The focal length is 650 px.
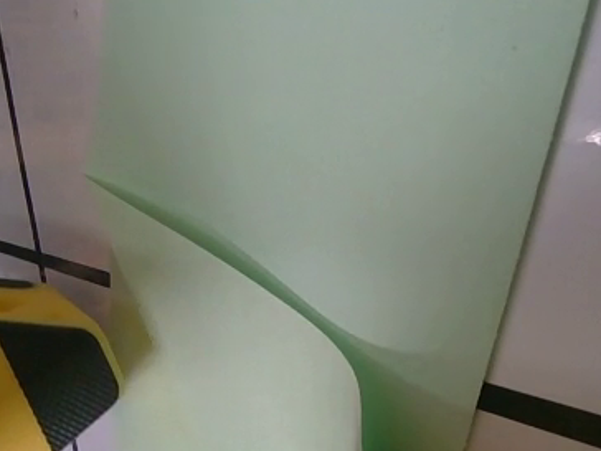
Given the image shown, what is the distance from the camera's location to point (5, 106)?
0.179m

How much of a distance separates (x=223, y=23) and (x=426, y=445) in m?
0.070

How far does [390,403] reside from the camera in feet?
0.301

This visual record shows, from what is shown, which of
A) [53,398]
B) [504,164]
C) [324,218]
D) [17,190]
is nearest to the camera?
[504,164]

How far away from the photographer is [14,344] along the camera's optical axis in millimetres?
128

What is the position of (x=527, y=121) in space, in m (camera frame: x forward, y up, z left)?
(0.068, 0.011, -0.024)

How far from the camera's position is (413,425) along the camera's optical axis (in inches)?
3.51

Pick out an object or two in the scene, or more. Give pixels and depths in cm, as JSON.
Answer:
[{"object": "paper", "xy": [350, 75], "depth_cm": 8.6}]

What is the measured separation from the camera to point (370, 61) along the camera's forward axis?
83 mm

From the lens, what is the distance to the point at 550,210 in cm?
6.8

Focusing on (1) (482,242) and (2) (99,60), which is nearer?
(1) (482,242)

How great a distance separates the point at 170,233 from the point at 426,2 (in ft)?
0.234

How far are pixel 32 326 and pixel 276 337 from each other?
5.0 centimetres

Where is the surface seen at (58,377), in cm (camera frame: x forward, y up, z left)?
(12.8, -3.0, 4.7)

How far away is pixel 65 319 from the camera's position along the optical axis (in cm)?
13.0

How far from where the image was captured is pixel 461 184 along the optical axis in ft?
0.250

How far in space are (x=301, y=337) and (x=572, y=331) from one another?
0.153 ft

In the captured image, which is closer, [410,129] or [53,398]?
[410,129]
